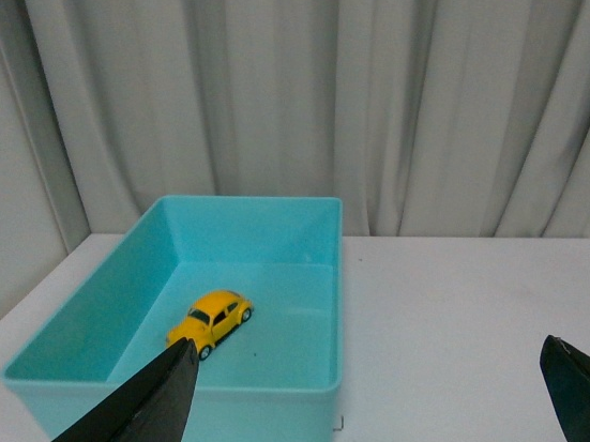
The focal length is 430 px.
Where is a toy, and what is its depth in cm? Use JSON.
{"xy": [221, 309], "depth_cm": 44.3}
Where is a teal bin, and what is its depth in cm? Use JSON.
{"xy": [295, 346], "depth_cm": 45.4}
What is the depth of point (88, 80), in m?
0.528
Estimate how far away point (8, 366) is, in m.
0.290
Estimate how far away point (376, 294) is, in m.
0.552
